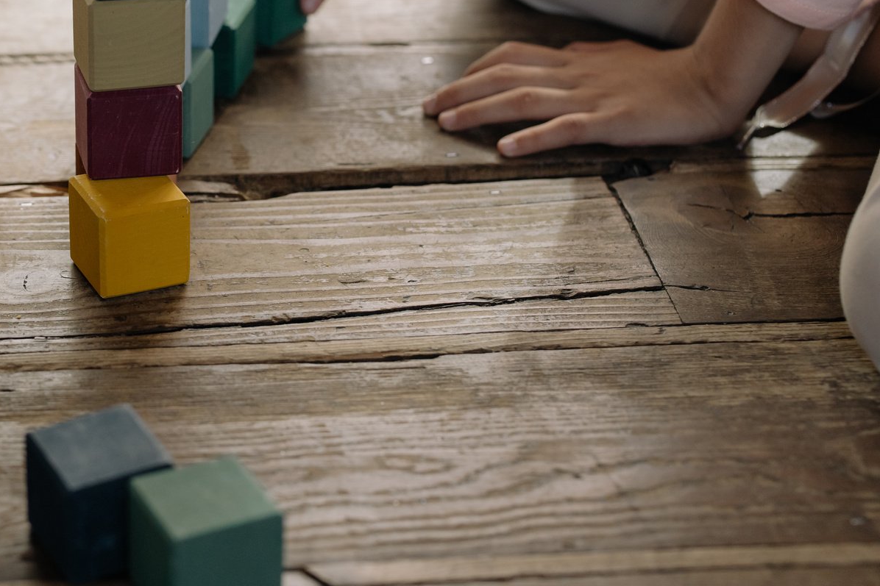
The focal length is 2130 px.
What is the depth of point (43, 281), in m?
0.885
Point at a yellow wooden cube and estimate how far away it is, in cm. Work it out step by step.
Pixel: (129, 234)
Edges: (68, 194), (189, 270)
Size in pixels = √((189 - 68)² + (270 - 194)²) = 143 px
True size ≈ 5.8 cm
Distance = focal length · true size / size in pixels = 2130 · 5.8 / 143 = 86.4 cm
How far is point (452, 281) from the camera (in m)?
0.883
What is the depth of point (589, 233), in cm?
91.6
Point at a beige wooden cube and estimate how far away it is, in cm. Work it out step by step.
Pixel: (128, 40)
Edges: (72, 22), (183, 56)
Size in pixels = √((183 - 72)² + (56 - 22)²) = 116 px
True size ≈ 4.6 cm
Distance = focal length · true size / size in pixels = 2130 · 4.6 / 116 = 84.5 cm
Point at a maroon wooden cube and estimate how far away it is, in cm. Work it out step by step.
Pixel: (128, 130)
Edges: (76, 127), (180, 134)
Size in pixels = √((180 - 76)² + (134 - 127)²) = 104 px
True size ≈ 4.2 cm
Distance = focal length · true size / size in pixels = 2130 · 4.2 / 104 = 86.0 cm
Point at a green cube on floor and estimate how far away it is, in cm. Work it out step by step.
Pixel: (198, 104)
Edges: (187, 159), (207, 47)
Size in pixels = √((207 - 187)² + (159 - 47)²) = 114 px
True size ≈ 5.2 cm
Distance = focal length · true size / size in pixels = 2130 · 5.2 / 114 = 97.2 cm
